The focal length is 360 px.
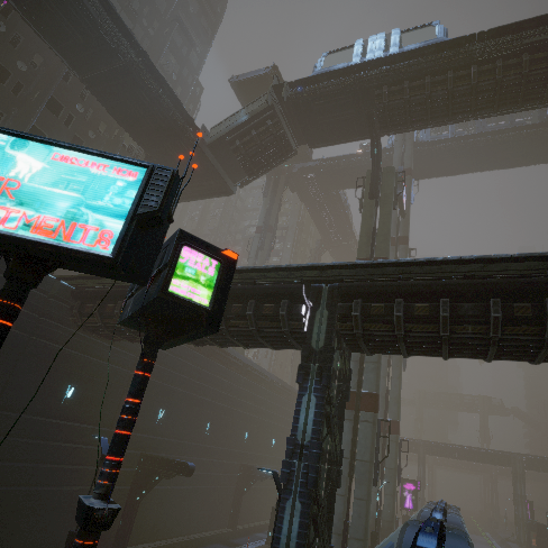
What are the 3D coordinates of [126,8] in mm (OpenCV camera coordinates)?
(-13011, -23485, 35343)

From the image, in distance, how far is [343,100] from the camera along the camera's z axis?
2585cm

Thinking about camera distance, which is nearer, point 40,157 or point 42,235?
point 42,235

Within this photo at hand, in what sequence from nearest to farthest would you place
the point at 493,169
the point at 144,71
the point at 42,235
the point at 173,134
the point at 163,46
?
the point at 42,235, the point at 144,71, the point at 173,134, the point at 163,46, the point at 493,169

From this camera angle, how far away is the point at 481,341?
10.2m

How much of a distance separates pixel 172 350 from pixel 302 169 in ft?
109

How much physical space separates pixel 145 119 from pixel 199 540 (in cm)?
2945

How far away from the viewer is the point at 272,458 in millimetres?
35570

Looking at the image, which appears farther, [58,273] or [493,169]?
[493,169]

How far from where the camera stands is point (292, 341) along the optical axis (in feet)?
43.5

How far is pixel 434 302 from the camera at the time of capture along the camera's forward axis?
35.8ft

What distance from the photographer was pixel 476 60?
2170cm

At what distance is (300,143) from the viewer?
3110 centimetres

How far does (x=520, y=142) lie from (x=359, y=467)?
1537 inches

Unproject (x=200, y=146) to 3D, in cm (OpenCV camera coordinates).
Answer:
(-529, -921, 2782)

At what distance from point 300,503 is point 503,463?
5637 cm

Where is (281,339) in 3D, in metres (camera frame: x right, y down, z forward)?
(0.31, 2.55, 13.51)

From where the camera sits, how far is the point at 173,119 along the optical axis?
88.3 feet

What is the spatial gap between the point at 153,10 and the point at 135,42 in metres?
22.4

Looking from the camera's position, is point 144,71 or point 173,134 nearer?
point 144,71

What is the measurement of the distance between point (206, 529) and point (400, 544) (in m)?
20.6

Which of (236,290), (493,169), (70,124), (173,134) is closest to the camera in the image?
(236,290)

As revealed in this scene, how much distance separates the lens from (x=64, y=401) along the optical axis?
17.5 meters
